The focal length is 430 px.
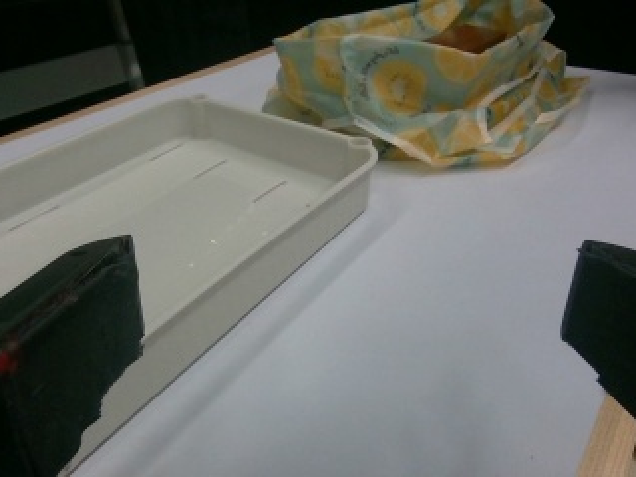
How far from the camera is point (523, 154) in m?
0.344

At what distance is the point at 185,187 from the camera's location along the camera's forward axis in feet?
1.050

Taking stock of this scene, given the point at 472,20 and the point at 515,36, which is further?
the point at 472,20

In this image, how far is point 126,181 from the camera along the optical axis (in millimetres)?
330

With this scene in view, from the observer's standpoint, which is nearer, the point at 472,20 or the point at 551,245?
the point at 551,245

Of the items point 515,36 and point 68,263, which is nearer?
point 68,263

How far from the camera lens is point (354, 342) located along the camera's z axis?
20.5cm

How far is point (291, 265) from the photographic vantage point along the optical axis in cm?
23.8

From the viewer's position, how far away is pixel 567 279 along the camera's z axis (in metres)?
0.234

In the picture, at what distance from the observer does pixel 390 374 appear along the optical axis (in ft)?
0.625

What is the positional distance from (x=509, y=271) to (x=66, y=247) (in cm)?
26.8

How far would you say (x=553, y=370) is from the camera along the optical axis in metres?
0.189

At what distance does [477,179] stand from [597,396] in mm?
177

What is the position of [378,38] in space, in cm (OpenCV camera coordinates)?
(4.4, -14.4, 30.9)

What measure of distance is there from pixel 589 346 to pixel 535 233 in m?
0.205

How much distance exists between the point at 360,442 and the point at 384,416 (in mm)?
15

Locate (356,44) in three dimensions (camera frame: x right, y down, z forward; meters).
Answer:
(0.028, -0.140, 0.310)
